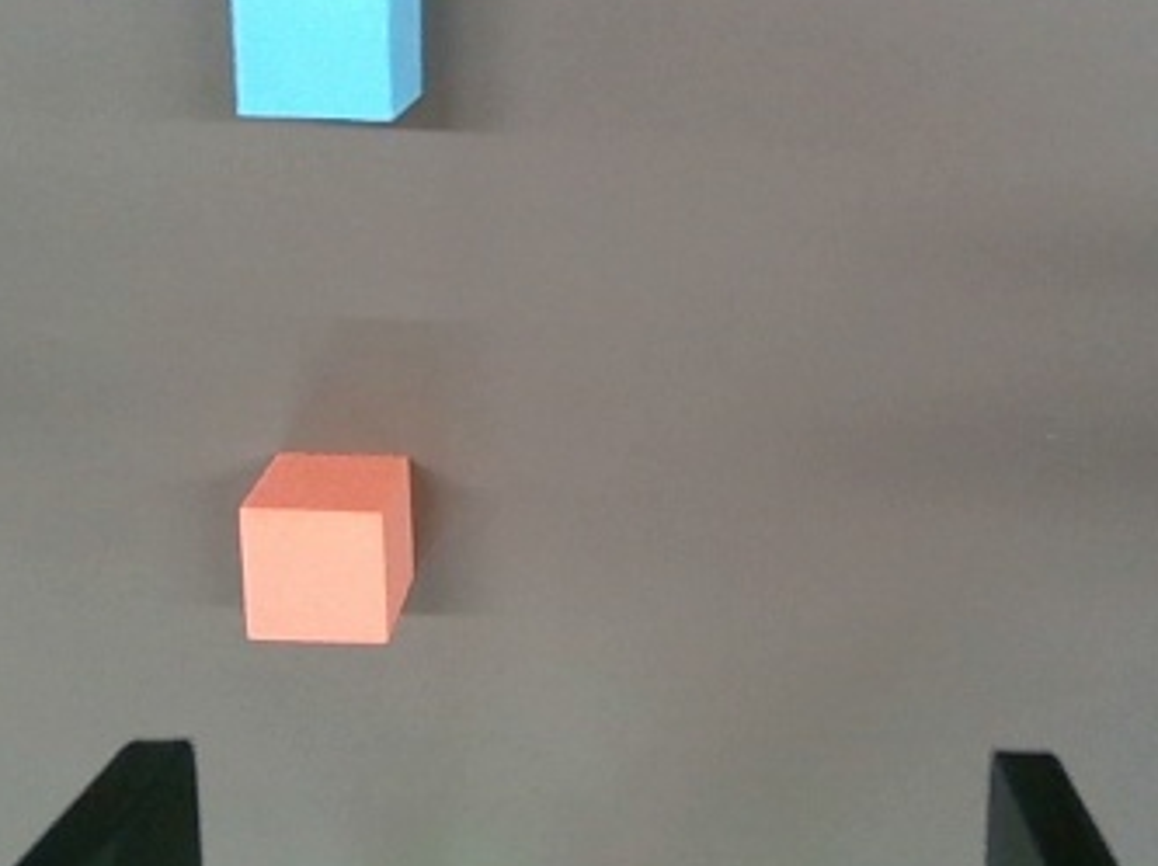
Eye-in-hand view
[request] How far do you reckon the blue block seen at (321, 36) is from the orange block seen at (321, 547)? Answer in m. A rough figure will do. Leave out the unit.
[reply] 0.22
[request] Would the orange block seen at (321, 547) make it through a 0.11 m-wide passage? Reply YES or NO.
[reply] YES
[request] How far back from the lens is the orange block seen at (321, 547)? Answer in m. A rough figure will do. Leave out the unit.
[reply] 0.57
